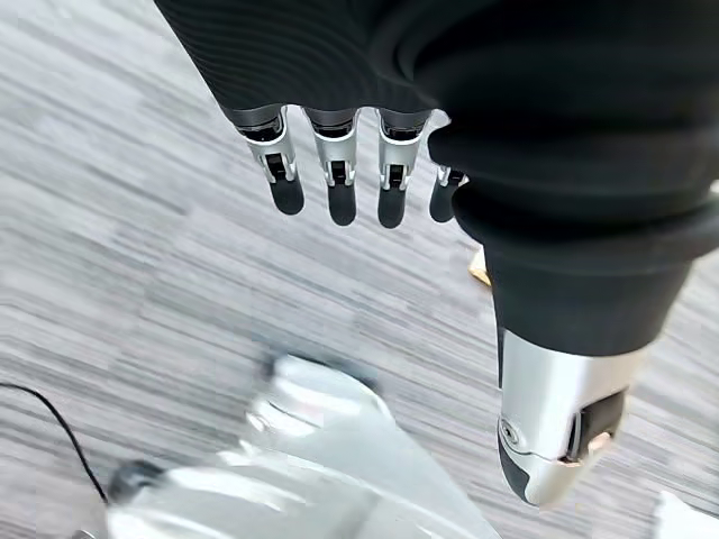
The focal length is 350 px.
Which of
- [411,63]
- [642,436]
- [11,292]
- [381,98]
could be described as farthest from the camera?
[642,436]

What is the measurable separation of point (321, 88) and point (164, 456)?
0.613m

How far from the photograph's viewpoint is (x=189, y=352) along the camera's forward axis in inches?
21.85

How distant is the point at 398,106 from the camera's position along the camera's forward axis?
9.0 centimetres

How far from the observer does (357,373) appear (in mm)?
621

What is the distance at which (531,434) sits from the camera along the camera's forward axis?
0.078 meters

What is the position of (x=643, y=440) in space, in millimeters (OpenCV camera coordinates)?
(610, 337, 780)

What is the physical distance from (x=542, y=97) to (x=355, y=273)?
0.600m

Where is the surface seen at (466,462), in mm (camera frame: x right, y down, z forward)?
(185, 325, 661)

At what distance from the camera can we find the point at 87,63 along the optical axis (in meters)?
0.561

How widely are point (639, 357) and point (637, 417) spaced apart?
0.946 meters

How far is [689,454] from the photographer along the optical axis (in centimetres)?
81.2

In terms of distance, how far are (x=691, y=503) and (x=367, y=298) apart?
2.938ft

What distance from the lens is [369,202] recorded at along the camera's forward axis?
66.9 cm

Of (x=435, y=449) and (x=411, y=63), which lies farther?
(x=435, y=449)

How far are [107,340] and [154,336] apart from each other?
0.064 metres

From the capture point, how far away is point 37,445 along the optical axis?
494 mm

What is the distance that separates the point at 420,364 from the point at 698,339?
752 mm

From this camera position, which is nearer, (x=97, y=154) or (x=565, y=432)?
(x=565, y=432)

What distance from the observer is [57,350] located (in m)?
0.513

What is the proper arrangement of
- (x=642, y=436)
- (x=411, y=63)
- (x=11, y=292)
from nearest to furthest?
(x=411, y=63) < (x=11, y=292) < (x=642, y=436)

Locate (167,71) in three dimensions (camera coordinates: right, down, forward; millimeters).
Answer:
(-338, -368, 592)
